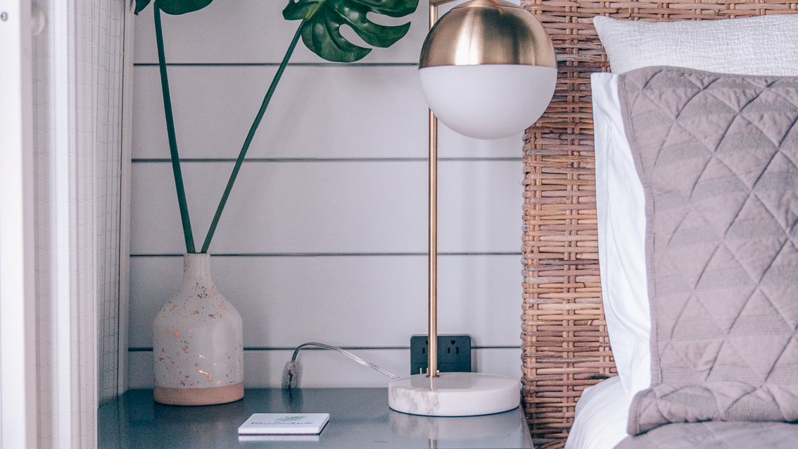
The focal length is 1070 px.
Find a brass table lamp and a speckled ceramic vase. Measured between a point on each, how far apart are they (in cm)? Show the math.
Brass table lamp: pixel (474, 102), depth ≈ 123.5 cm
Speckled ceramic vase: pixel (197, 342), depth ≈ 136.1 cm
Difference across the image ≈ 44.7 cm
Depth difference = 136.1 - 123.5 = 12.6 cm
Total distance = sqrt(difference across the image^2 + depth difference^2) = sqrt(44.7^2 + 12.6^2) = 46.4 cm
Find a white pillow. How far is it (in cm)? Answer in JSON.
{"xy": [621, 238], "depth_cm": 123.8}
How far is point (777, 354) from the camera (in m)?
1.051
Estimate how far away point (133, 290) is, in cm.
152.4
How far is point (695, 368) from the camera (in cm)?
108.2
